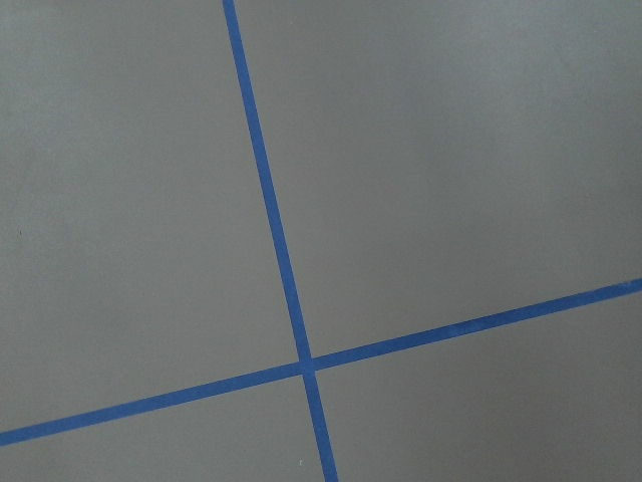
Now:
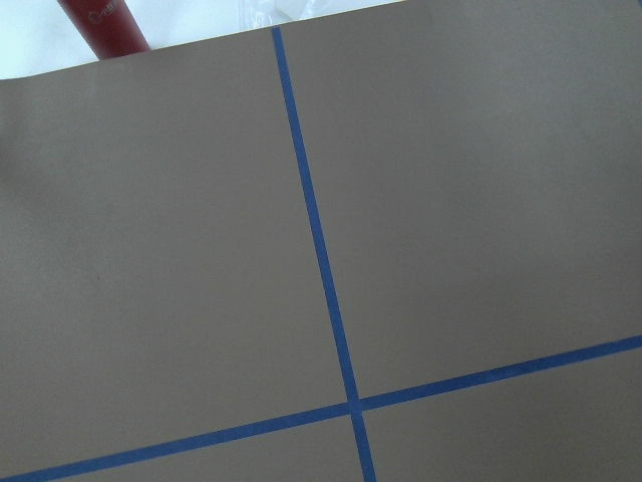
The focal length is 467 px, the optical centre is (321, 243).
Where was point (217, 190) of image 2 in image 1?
[152, 130]
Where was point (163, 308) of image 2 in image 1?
[94, 265]
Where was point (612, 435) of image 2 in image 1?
[581, 390]
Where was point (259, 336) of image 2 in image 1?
[202, 293]
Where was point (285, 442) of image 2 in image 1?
[231, 405]
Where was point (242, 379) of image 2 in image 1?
[183, 339]
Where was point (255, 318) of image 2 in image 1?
[197, 274]
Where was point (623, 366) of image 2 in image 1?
[596, 317]
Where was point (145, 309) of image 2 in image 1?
[75, 266]
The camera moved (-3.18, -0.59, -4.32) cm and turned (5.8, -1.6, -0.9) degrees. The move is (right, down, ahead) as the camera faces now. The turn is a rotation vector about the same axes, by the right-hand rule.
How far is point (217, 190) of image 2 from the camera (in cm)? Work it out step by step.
In image 1: (152, 130)
Lens distortion: small
Corrected for the turn = (152, 130) rotated by (-5.8, 1.6, 0.9) degrees = (171, 177)
Parallax in x = 171 - 217 = -46 px
Pixels from centre = 171 - 321 = -150 px
Depth = (focal length * move right - pixels from centre * move ahead) / parallax = (467 * (-3.18) - (-150) * (-4.32)) / (-46) = (-1485.06 - 648) / (-46) = -2133.06 / (-46) = 46.4 cm
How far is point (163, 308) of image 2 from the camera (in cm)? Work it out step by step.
In image 1: (94, 265)
Lens distortion: small
Corrected for the turn = (94, 265) rotated by (-5.8, 1.6, 0.9) degrees = (107, 309)
Parallax in x = 107 - 163 = -56 px
Pixels from centre = 107 - 321 = -214 px
Depth = (focal length * move right - pixels from centre * move ahead) / parallax = (467 * (-3.18) - (-214) * (-4.32)) / (-56) = (-1485.06 - 924.48) / (-56) = -2409.54 / (-56) = 43.0 cm
